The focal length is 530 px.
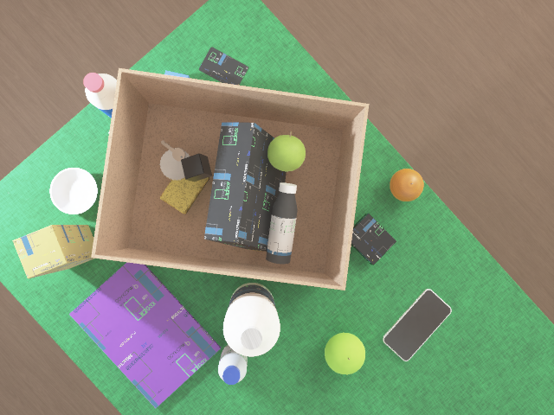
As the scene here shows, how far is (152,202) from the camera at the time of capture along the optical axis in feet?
3.43

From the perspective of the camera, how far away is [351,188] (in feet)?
2.89

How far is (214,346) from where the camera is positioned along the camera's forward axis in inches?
40.76

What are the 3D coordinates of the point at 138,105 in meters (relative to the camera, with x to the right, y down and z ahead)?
(-0.253, -0.187, 0.974)

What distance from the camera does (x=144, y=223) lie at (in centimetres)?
104.4

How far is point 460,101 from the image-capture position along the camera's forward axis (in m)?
1.96

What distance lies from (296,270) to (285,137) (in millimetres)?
289

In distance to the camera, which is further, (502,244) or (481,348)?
(502,244)

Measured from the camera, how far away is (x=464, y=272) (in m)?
1.07

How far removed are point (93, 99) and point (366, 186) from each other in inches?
21.20

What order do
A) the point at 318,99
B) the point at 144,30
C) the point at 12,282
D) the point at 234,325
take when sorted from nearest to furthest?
the point at 234,325 < the point at 318,99 < the point at 12,282 < the point at 144,30

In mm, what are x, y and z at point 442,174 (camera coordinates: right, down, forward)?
(608, -122, 1948)

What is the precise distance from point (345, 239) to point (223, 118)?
1.214 feet

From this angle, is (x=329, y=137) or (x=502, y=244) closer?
(x=329, y=137)

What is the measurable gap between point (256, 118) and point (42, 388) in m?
1.38

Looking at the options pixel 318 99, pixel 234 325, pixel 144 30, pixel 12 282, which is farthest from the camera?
pixel 144 30

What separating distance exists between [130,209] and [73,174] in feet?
0.44

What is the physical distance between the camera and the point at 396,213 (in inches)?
42.10

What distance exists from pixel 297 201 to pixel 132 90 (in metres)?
0.37

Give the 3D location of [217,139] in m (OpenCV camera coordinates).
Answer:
(-0.118, -0.135, 1.055)

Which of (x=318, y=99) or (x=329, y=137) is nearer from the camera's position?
(x=318, y=99)

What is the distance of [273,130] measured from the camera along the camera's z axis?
3.479 feet

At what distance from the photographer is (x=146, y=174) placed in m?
1.05
